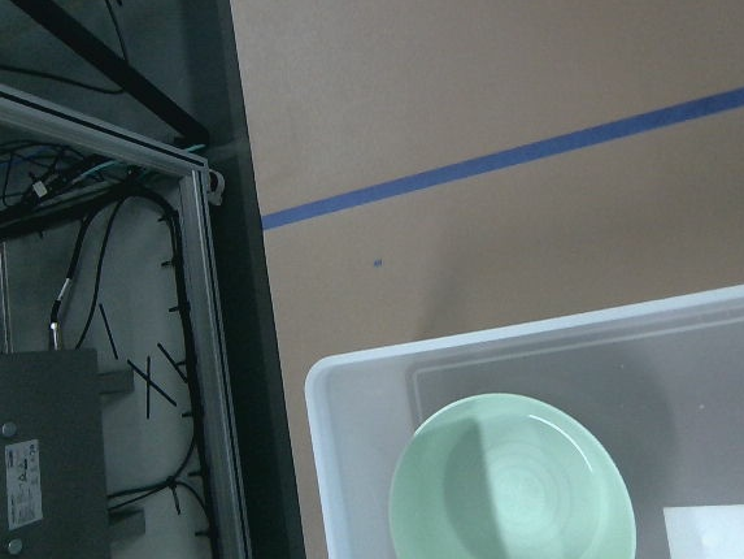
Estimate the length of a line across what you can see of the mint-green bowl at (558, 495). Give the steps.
Physical size: about 11.5 cm
Opposite edges: (394, 476), (621, 476)
Size in the image = 621 - 394 = 227 px
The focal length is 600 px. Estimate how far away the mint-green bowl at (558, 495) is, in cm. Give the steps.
Depth = focal length * physical size / size in the image = 600 * 11.5 / 227 = 30.4 cm
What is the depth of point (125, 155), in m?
0.890
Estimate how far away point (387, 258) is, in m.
0.390
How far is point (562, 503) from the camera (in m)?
0.321
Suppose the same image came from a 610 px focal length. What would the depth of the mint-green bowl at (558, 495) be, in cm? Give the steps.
Depth = focal length * physical size / size in the image = 610 * 11.5 / 227 = 30.9 cm
